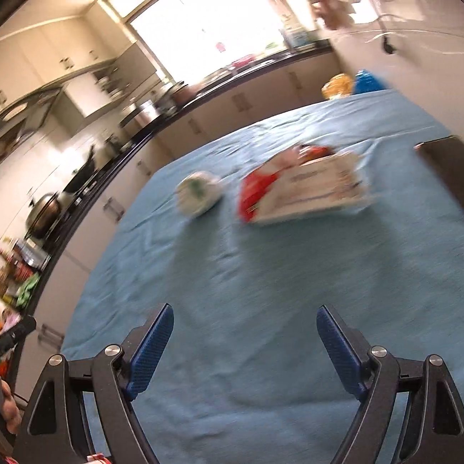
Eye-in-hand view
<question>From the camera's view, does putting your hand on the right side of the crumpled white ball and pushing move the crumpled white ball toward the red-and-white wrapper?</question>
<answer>no</answer>
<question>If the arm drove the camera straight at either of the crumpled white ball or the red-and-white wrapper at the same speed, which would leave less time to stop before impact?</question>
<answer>the red-and-white wrapper</answer>
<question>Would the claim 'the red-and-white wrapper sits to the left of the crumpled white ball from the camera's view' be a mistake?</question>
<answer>yes</answer>
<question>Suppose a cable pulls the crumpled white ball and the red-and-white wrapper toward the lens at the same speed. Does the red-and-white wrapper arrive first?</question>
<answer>yes</answer>
